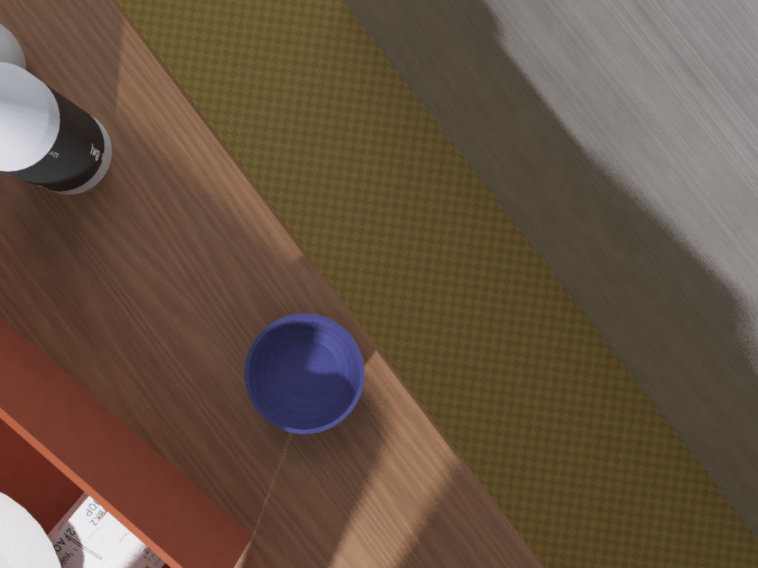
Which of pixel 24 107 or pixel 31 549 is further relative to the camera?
pixel 31 549

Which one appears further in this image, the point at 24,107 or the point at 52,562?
the point at 52,562

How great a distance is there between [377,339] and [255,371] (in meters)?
0.737

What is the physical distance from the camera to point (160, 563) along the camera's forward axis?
0.514m

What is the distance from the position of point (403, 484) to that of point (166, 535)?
17.6 cm

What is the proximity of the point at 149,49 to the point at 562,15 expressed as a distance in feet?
1.112

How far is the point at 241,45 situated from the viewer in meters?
1.282

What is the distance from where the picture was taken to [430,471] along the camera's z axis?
0.545 metres

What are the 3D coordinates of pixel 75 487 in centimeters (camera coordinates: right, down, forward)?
(-22.0, 14.8, 54.2)

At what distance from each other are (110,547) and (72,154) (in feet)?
0.867

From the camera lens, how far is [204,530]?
489 millimetres

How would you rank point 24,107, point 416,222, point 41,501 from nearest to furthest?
point 24,107, point 41,501, point 416,222

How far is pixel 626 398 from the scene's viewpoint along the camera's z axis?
4.120 feet

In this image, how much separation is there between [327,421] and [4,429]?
0.237m

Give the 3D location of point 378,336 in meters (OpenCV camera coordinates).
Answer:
(-0.001, 0.089, 1.261)

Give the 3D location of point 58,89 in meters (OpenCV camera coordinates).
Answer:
(-0.239, -0.145, 0.558)

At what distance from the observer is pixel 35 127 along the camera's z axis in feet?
1.456

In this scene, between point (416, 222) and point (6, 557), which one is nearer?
point (6, 557)

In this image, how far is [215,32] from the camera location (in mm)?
1283

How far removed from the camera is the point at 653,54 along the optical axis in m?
0.550

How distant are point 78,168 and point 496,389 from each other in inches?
34.83

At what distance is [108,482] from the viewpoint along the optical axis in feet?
1.467

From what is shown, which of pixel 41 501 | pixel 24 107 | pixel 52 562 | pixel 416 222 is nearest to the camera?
pixel 24 107
